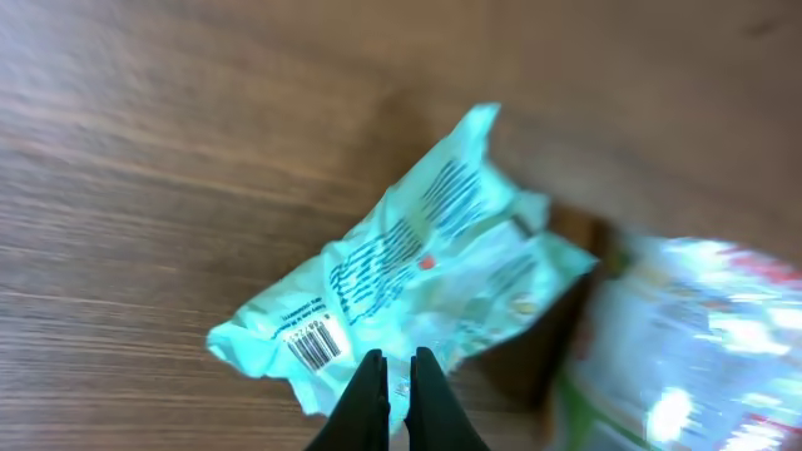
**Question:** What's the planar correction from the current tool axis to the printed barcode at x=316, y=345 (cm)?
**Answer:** Left by 2.9 cm and down by 2.5 cm

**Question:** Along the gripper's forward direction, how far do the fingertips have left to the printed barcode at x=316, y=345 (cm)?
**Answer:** 3.6 cm

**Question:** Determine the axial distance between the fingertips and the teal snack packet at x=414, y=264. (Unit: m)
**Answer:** 0.044 m

